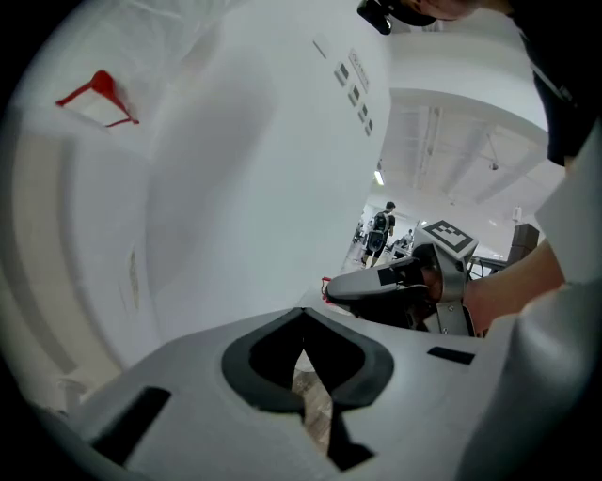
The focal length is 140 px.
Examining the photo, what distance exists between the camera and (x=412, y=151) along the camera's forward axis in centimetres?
243.0

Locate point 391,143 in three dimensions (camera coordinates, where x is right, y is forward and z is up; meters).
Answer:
(2.093, 2.532, 2.209)

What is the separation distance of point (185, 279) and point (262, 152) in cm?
36.5

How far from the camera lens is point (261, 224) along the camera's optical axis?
40.4 centimetres

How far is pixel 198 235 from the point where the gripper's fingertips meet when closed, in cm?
29.6

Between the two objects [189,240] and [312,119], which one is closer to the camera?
[189,240]

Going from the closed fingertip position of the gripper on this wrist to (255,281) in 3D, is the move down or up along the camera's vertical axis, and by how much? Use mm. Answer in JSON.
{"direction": "down", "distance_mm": 90}

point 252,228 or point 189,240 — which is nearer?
point 189,240

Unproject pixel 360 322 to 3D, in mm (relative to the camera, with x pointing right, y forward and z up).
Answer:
(38, 78, -52)

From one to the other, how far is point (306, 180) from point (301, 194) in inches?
2.04

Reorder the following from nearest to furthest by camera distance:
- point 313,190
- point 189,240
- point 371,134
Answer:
point 189,240 < point 313,190 < point 371,134

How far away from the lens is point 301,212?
0.512 metres

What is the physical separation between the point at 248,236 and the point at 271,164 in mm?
205

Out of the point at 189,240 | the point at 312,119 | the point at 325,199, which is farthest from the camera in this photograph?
the point at 325,199

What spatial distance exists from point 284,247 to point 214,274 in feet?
0.829

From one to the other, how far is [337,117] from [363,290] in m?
0.624

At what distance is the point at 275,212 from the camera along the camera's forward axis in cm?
42.3

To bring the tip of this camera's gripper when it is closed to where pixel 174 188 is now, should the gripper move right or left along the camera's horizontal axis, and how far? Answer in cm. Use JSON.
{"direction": "left", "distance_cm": 24.5}

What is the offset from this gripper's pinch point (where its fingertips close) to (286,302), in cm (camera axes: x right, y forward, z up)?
(-7.5, 57.4, -26.7)

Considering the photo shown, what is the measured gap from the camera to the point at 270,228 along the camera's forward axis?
1.424 ft

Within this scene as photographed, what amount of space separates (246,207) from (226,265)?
0.169 metres

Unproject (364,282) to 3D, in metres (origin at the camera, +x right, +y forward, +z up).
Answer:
(0.065, 0.133, -0.043)

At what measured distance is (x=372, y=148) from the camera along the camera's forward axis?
762 mm

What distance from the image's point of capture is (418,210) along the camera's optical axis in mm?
3861

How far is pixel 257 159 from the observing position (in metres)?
0.314

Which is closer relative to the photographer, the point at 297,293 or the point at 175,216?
the point at 175,216

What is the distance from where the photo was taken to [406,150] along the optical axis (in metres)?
2.502
